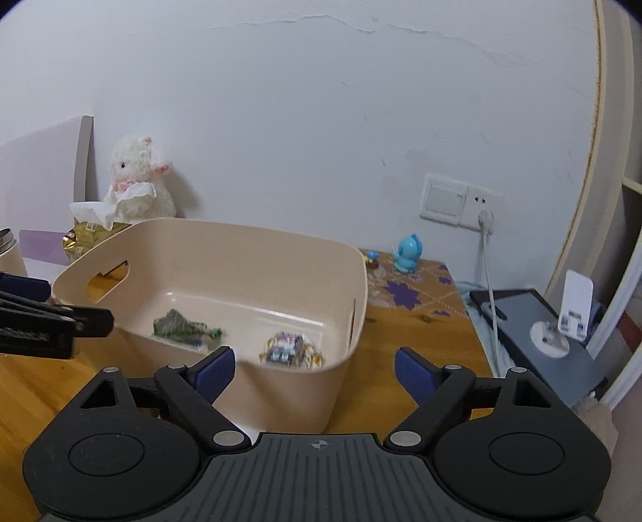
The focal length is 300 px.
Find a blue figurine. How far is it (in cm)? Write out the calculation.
Location: (411, 247)
Edges: (399, 271), (414, 233)
Apparent size = √((414 − 399)² + (271 − 233)²) = 41 px
Real size ≈ 7.5 cm
Depth = focal length × real size / apparent size = 300 × 7.5 / 41 = 54.9 cm
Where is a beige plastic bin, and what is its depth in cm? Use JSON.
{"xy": [250, 281], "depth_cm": 38.0}
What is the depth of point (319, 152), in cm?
52.7
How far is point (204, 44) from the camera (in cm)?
42.3
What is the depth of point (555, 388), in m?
0.352
